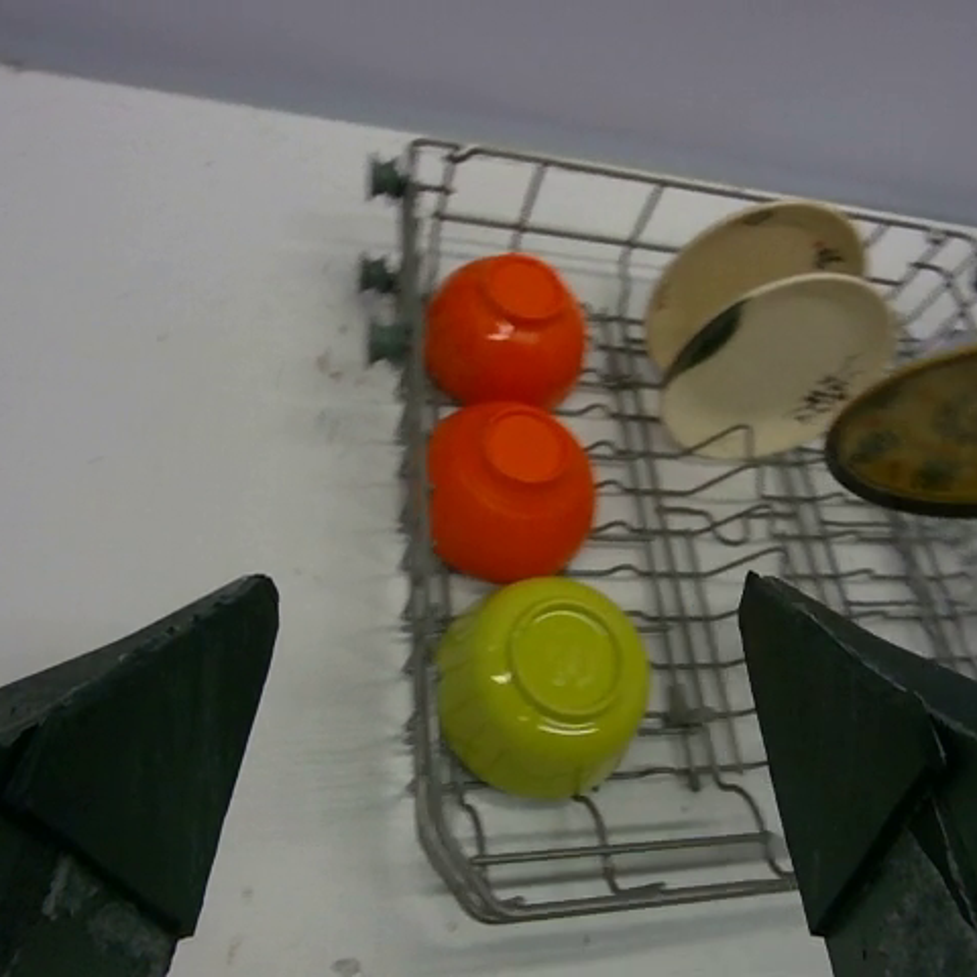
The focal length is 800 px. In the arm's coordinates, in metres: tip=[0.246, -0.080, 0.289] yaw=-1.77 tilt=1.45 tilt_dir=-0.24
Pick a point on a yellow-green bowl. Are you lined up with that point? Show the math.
Yellow-green bowl: pixel (542, 666)
Going straight down, the gripper lands at: (351, 868)
Offset right in the image ≈ 0.072 m
Offset up in the image ≈ 0.080 m
Image right, in the arm's axes = (cos(yaw), sin(yaw)) = (cos(-1.77), sin(-1.77)) = (-0.198, -0.980)
Image up, in the arm's axes = (-sin(yaw), cos(yaw)) = (0.980, -0.198)
Move = offset right * image right + offset up * image up = 0.072 * (-0.198, -0.980) + 0.080 * (0.980, -0.198) = (0.064, -0.086) m
Target = tip + move = (0.246, -0.080) + (0.064, -0.086) = (0.310, -0.166) m
Length of the move = sqrt(0.064^2 + (-0.086)^2) = 0.107 m
Lined up (within 0.02 m)? 0.107 >= 0.02, so no
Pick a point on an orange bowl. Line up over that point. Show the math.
Orange bowl: pixel (511, 477)
Going straight down, the gripper lands at: (351, 868)
Offset right in the image ≈ 0.052 m
Offset up in the image ≈ 0.176 m
Image right, in the arm's axes = (cos(yaw), sin(yaw)) = (cos(-1.77), sin(-1.77)) = (-0.198, -0.980)
Image up, in the arm's axes = (-sin(yaw), cos(yaw)) = (0.980, -0.198)
Move = offset right * image right + offset up * image up = 0.052 * (-0.198, -0.980) + 0.176 * (0.980, -0.198) = (0.162, -0.086) m
Target = tip + move = (0.246, -0.080) + (0.162, -0.086) = (0.408, -0.166) m
Length of the move = sqrt(0.162^2 + (-0.086)^2) = 0.183 m
Lined up before moving (within 0.02 m)? 0.183 >= 0.02, so no
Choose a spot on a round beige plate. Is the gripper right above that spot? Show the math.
Round beige plate: pixel (760, 385)
Going straight down, the gripper lands at: (351, 868)
Offset right in the image ≈ 0.218 m
Offset up in the image ≈ 0.285 m
Image right, in the arm's axes = (cos(yaw), sin(yaw)) = (cos(-1.77), sin(-1.77)) = (-0.198, -0.980)
Image up, in the arm's axes = (-sin(yaw), cos(yaw)) = (0.980, -0.198)
Move = offset right * image right + offset up * image up = 0.218 * (-0.198, -0.980) + 0.285 * (0.980, -0.198) = (0.236, -0.270) m
Target = tip + move = (0.246, -0.080) + (0.236, -0.270) = (0.482, -0.350) m
Length of the move = sqrt(0.236^2 + (-0.270)^2) = 0.359 m
Lined up (within 0.02 m)? 0.359 >= 0.02, so no
